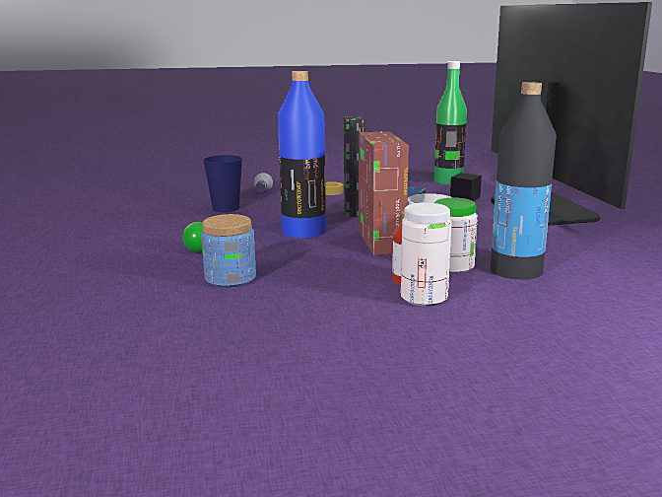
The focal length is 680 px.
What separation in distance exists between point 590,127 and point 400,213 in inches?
16.32

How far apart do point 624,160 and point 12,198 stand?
1.346 metres

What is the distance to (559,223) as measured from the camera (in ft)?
4.555

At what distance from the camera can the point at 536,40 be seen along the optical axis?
146.0 cm

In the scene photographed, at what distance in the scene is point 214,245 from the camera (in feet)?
3.500

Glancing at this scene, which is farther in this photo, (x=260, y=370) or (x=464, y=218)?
(x=464, y=218)

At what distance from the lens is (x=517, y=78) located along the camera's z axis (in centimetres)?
155.8

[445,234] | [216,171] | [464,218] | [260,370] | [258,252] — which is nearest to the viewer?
[260,370]

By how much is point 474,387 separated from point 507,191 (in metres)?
0.395

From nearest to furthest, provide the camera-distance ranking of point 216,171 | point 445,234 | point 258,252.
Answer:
point 445,234 < point 258,252 < point 216,171

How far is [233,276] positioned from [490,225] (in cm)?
58.0

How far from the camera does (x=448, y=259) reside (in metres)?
1.003

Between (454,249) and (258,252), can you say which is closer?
(454,249)

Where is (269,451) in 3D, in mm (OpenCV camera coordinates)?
(-61, 202, 683)

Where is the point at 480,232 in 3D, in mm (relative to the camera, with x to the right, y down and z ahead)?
(298, -32, 1350)

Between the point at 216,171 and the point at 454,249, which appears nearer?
the point at 454,249

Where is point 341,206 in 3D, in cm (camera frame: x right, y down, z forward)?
(2.3, -9.5, 154.1)

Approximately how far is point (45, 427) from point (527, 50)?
1.240 m

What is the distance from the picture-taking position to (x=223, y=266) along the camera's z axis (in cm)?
107.5

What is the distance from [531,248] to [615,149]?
28.7 cm

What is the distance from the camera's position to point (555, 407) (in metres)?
0.746

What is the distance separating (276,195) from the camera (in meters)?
1.638

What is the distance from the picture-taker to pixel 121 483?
641 mm
